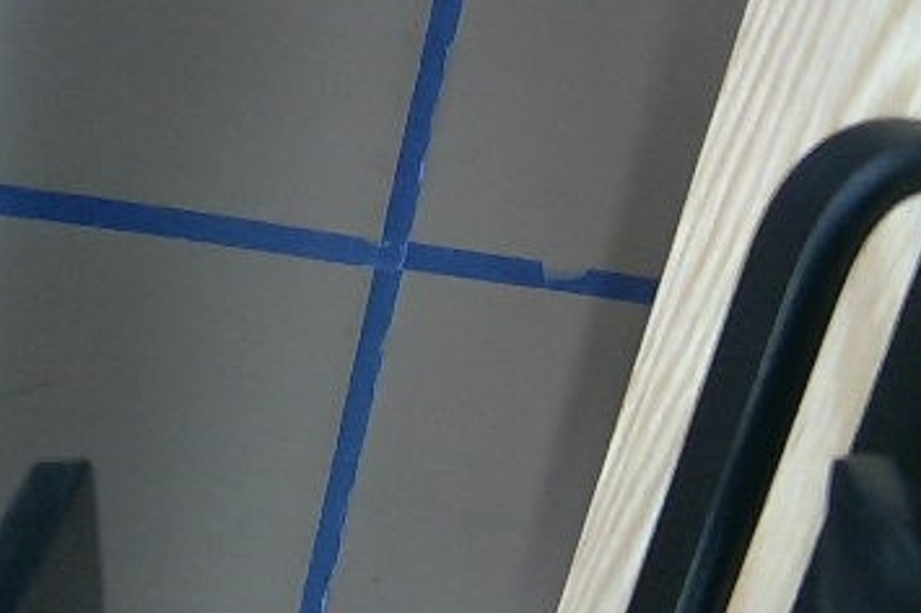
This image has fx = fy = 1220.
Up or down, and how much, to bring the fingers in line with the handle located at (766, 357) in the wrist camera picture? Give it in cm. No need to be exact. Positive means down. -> -2
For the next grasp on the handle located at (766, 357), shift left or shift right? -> right
